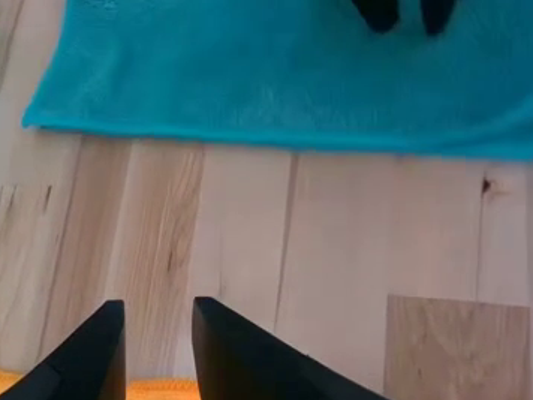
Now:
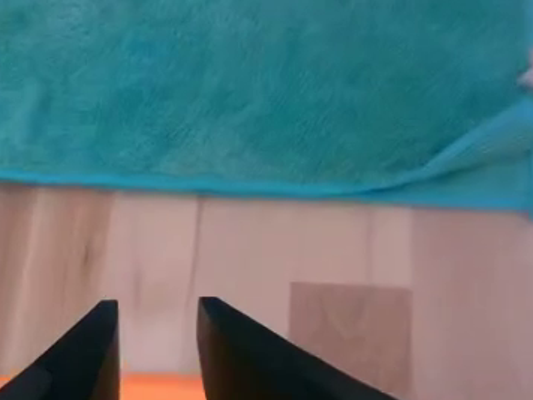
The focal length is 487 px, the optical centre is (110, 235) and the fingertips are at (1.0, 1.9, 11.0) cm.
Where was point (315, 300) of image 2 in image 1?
[415, 312]
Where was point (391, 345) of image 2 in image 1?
[506, 367]
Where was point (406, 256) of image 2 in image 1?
[523, 265]
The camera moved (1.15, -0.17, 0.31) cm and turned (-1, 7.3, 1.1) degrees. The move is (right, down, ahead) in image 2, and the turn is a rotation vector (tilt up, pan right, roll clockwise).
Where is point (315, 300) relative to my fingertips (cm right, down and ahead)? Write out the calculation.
Match in image 1: (415, 312)
Lens distortion: small, but there's too little parallax to triangulate reliably
Estimated depth ≈ 21.3 cm
Right of the camera = (x − centre x) × depth / focal length = (315 − 110) × 21.3 / 487 = 9.0 cm
Down from the camera = (y − centre y) × depth / focal length = (300 − 235) × 21.3 / 487 = 2.8 cm
Offset = (right, down, depth) − fingertips = (9.0, 2.8, 21.3) − (1.0, 1.9, 11.0) = (8.0, 0.9, 10.3) cm
If I closed now, would that point be between the fingertips? no
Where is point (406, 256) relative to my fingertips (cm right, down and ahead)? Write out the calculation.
Match in image 1: (523, 265)
Lens distortion: small, but there's too little parallax to triangulate reliably
Estimated depth ≈ 20.6 cm
Right of the camera ≈ 12.7 cm
Down from the camera ≈ 0.9 cm
Offset = (right, down, depth) − fingertips = (12.7, 0.9, 20.6) − (1.0, 1.9, 11.0) = (11.7, -1.0, 9.6) cm
If I closed now, would that point be between the fingertips? no
